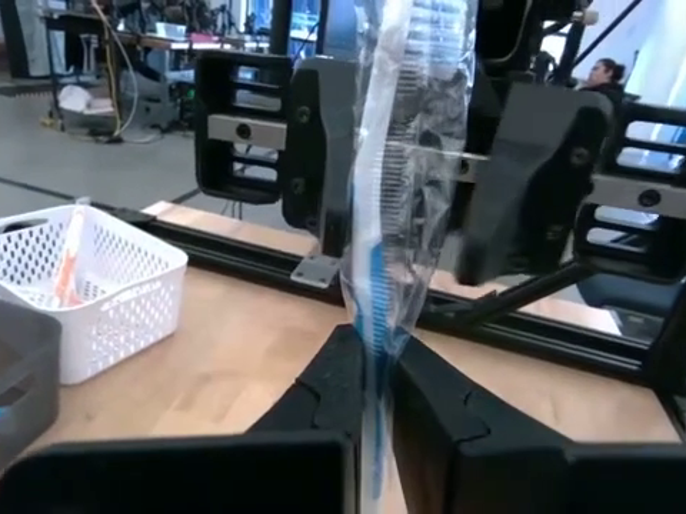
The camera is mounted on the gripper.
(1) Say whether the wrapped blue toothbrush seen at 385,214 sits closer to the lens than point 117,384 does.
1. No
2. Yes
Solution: 2. Yes
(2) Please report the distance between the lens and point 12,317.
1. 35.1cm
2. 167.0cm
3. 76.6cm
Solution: 1. 35.1cm
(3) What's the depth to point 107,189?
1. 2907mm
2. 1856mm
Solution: 1. 2907mm
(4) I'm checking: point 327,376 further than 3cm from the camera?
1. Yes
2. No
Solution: 1. Yes
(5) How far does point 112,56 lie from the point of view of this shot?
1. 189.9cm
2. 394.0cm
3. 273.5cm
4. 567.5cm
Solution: 2. 394.0cm
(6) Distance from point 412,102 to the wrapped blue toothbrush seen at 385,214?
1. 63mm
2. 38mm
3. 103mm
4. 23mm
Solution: 4. 23mm
